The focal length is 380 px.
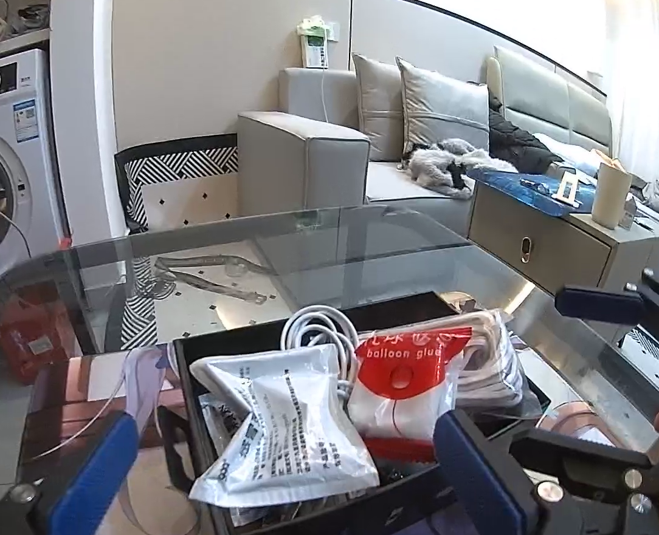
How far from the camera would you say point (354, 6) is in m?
1.45

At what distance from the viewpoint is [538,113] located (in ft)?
6.47

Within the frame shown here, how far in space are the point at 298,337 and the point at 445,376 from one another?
82mm

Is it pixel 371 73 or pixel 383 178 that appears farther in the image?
pixel 371 73

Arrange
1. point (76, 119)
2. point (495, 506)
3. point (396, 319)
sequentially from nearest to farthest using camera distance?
point (495, 506), point (396, 319), point (76, 119)

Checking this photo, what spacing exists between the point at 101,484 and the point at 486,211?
968mm

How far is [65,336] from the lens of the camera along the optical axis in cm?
28.7

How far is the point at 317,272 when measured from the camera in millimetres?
467

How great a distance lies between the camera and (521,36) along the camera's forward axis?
1.86 meters

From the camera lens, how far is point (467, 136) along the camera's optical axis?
1.40 meters

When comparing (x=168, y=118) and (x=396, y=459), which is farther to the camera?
(x=168, y=118)

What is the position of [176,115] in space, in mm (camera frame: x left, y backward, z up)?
(614, -1374, 654)

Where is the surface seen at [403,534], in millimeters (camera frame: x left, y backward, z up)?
(-47, -168, -147)

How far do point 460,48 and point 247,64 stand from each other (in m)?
1.18

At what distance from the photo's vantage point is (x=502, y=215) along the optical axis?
2.782 ft

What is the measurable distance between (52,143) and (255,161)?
710 mm

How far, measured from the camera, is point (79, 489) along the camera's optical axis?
0.06 metres
